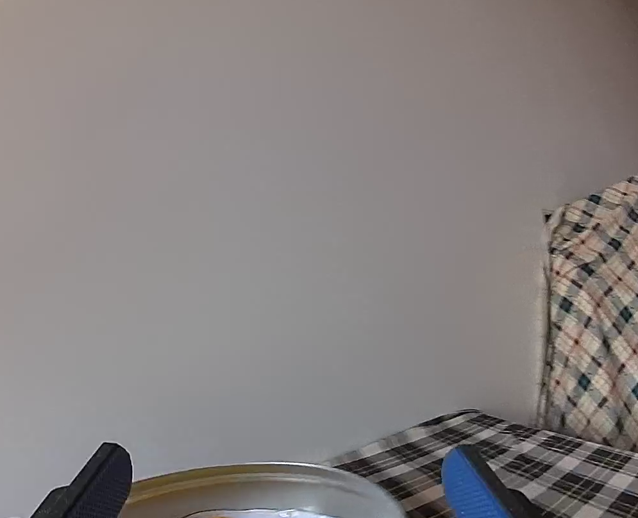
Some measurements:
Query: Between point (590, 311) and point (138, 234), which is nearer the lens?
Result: point (138, 234)
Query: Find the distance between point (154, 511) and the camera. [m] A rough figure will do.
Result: 0.27 m
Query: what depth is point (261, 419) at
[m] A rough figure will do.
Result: 0.41 m
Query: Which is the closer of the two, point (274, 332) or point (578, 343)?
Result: point (274, 332)
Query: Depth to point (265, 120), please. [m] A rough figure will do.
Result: 0.46 m
